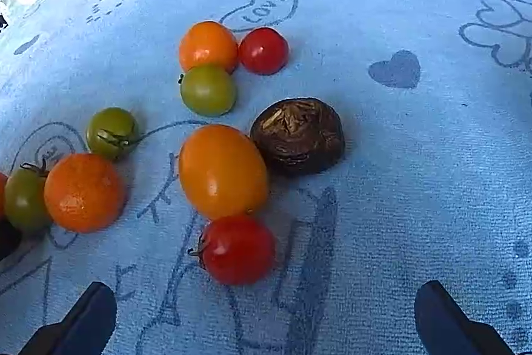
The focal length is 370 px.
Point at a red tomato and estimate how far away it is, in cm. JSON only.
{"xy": [237, 250], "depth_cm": 12.8}
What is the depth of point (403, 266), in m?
0.132
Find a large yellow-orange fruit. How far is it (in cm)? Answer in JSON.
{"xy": [222, 170], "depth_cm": 14.0}
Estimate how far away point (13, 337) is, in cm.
13.9
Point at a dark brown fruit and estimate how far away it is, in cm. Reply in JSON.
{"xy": [298, 135], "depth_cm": 15.4}
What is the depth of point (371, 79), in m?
0.196
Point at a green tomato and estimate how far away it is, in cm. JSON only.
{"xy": [112, 131], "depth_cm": 18.2}
